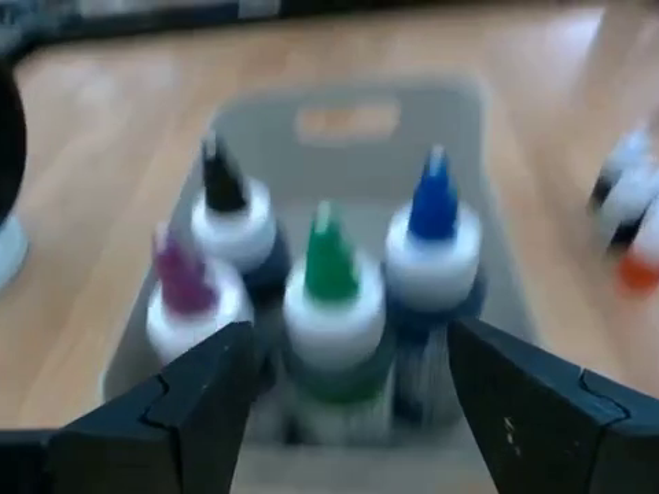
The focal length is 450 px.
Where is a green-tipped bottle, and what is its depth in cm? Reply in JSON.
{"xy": [332, 276], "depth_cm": 12.0}
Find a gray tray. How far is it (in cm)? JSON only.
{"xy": [360, 170], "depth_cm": 27.6}
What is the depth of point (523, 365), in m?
0.077
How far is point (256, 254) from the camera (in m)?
0.147
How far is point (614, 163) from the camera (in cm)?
24.2
